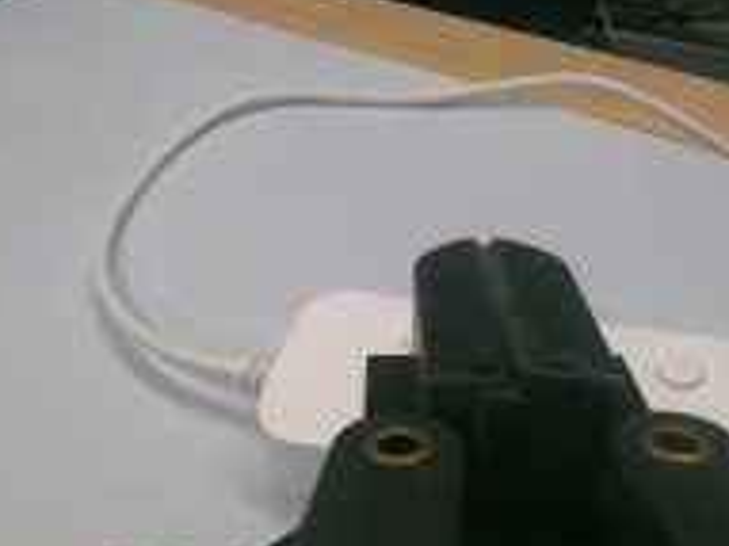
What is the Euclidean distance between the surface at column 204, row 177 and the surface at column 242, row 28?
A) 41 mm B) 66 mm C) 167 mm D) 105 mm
C) 167 mm
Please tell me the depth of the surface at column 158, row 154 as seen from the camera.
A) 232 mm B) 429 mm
B) 429 mm
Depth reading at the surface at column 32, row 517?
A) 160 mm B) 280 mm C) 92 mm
B) 280 mm
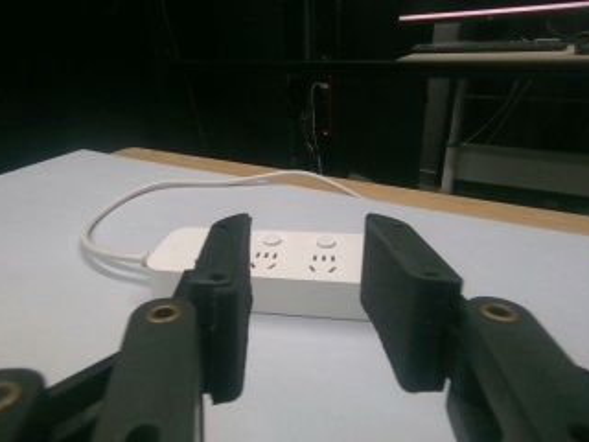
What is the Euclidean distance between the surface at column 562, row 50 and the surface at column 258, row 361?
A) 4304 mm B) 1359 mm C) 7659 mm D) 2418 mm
B) 1359 mm
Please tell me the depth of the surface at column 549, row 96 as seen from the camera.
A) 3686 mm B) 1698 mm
B) 1698 mm
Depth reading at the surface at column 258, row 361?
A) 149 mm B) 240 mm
B) 240 mm
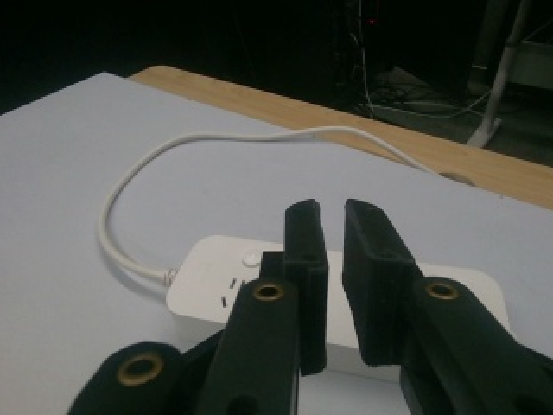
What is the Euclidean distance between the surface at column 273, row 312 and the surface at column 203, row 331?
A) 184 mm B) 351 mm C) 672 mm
A) 184 mm
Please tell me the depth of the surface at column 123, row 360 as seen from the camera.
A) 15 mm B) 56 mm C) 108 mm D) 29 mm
B) 56 mm
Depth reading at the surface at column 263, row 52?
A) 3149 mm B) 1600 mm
B) 1600 mm
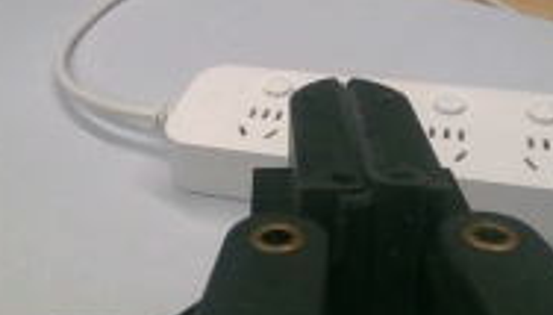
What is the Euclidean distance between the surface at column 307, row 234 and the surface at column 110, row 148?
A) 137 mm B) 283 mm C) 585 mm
B) 283 mm
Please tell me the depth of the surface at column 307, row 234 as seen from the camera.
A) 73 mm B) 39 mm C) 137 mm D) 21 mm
A) 73 mm
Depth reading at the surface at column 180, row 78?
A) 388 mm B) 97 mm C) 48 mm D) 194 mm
A) 388 mm
